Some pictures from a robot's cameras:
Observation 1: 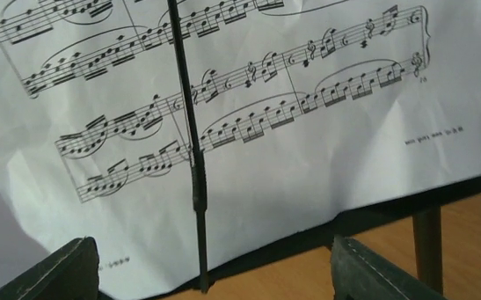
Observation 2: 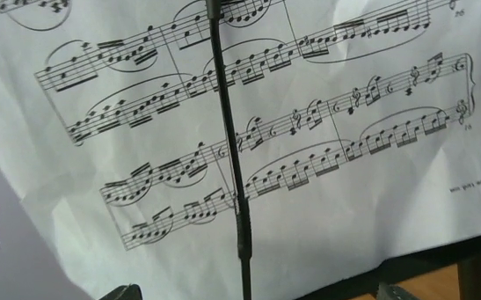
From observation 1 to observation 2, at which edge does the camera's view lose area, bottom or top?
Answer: bottom
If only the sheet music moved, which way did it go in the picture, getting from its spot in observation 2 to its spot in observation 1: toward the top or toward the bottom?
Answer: toward the top
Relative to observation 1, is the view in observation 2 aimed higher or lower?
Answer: higher
